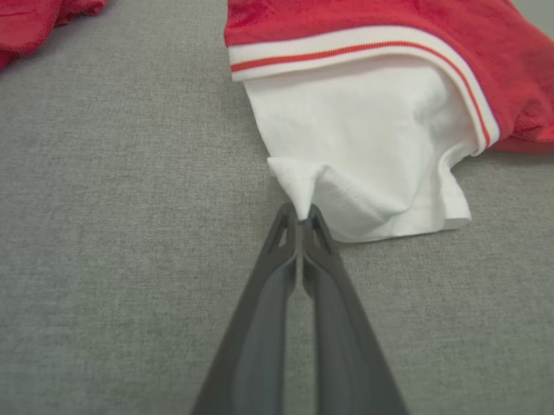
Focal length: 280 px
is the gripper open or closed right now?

The gripper is closed, with its tips together.

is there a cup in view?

No, there's no cup in view.

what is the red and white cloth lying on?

a grey surface

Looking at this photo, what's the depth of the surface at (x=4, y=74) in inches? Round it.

6 inches.

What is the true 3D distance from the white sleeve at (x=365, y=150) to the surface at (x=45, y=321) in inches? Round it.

6 inches.

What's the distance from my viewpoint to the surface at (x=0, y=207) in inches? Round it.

5 inches.

